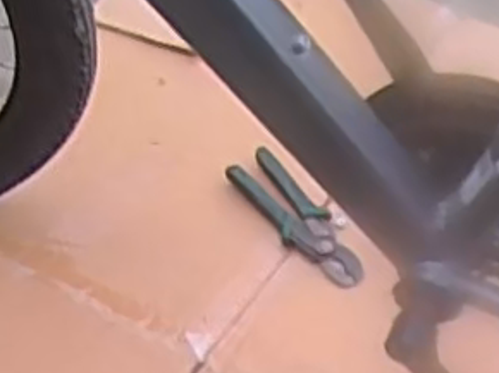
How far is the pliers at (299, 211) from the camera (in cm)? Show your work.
Edges: (233, 164), (356, 286)
Actual size across the view ≈ 16.5 cm
Size in pixels = √((356 − 233)² + (286 − 164)²) = 173 px
Focal length ≈ 1050 px
Distance from the camera = focal length × actual size / size in pixels = 1050 × 16.5 / 173 = 100.1 cm
